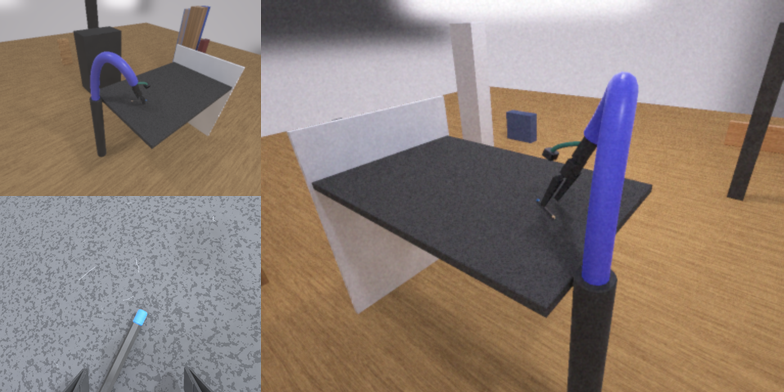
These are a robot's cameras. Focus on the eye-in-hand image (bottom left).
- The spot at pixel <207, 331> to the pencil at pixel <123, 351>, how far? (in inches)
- That's roughly 2.7 inches.
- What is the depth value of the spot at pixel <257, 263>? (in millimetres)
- Looks like 144 millimetres.
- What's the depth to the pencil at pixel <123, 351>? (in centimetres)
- It's about 13.3 centimetres away.
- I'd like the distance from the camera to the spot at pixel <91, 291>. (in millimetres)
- Its depth is about 164 millimetres.
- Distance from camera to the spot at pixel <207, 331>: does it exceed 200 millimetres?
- no
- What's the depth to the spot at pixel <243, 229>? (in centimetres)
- Around 15.6 centimetres.
